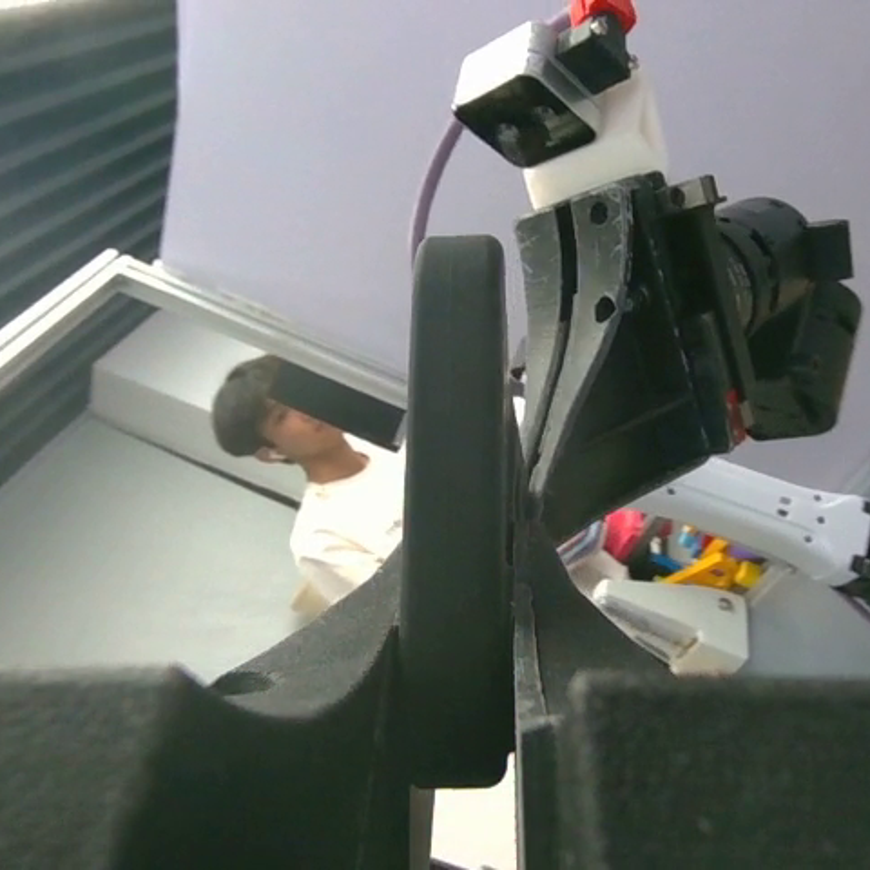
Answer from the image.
How far does the phone case at pixel <455, 454> extend at its longest? Answer in a sentence.
=> The longest side of the phone case at pixel <455, 454> is approximately 0.070 m.
To grasp the phone case at pixel <455, 454>, what opening width is needed? Answer in a sentence.
=> The real-world width of the phone case at pixel <455, 454> is close to 0.014 m.
